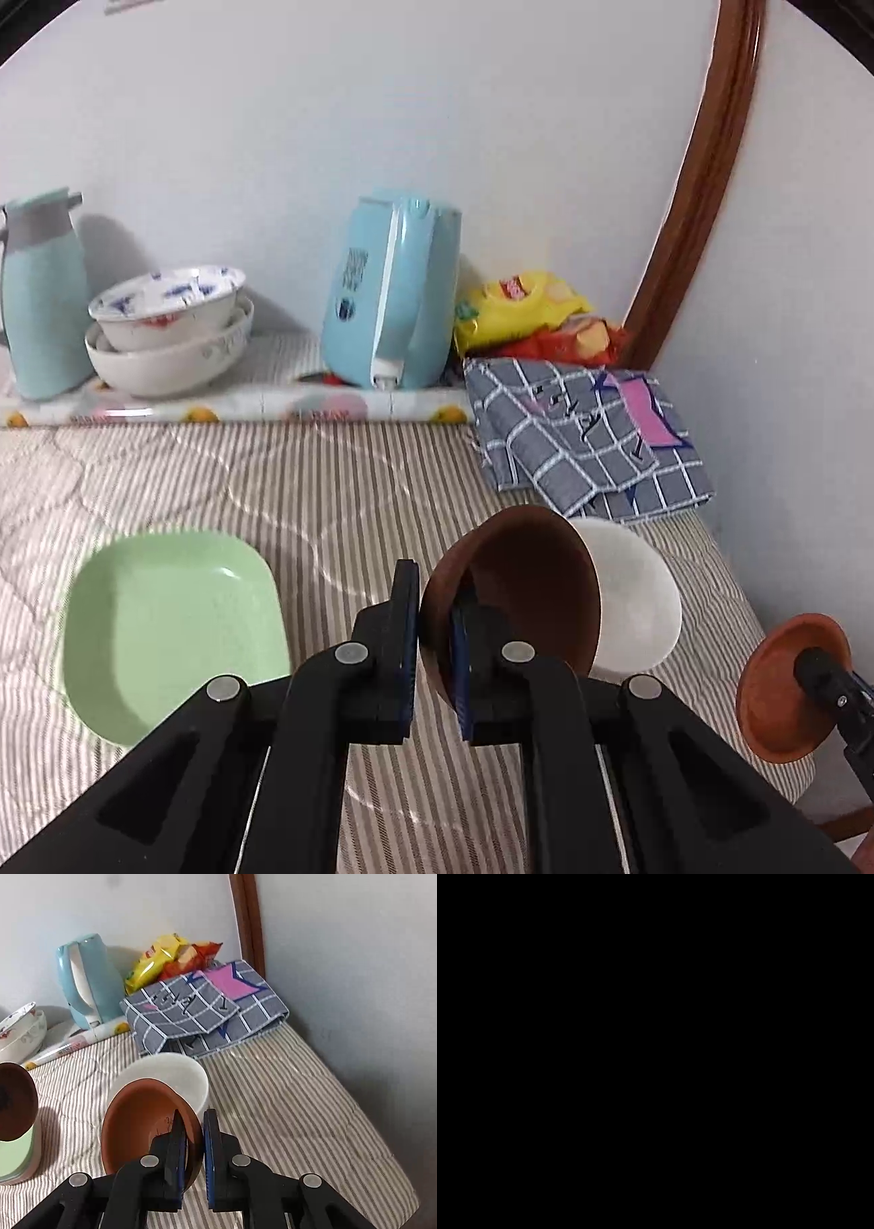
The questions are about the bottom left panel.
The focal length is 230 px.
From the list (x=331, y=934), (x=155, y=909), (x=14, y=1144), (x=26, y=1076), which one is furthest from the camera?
(x=155, y=909)

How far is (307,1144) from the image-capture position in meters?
0.24

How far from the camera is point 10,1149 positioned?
23.9 centimetres

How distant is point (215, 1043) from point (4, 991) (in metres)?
0.62

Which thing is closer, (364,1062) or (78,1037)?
(364,1062)

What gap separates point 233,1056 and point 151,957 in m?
0.31

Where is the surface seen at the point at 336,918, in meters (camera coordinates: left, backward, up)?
(-0.211, -0.314, 0.231)

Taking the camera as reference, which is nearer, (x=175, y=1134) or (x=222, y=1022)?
(x=175, y=1134)

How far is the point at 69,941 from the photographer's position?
44.7cm

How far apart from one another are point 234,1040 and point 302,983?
253mm

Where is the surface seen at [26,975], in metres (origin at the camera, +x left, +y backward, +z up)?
(0.512, -0.436, 0.215)

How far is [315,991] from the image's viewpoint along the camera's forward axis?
0.47 meters

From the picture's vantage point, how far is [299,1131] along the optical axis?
257mm

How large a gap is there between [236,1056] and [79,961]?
35.5 cm

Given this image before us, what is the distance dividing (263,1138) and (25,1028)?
54.3 centimetres

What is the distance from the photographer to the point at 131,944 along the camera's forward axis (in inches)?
20.64

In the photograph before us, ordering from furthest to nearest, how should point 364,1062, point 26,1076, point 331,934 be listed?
point 364,1062, point 331,934, point 26,1076

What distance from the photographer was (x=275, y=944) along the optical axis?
1.762ft

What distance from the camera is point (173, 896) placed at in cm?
48.6

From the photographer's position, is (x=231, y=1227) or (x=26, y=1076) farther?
(x=231, y=1227)

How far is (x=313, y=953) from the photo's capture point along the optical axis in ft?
1.38

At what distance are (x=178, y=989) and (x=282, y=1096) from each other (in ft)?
0.88

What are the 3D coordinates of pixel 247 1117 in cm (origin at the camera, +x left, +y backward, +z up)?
(-3.8, -28.0, -8.3)
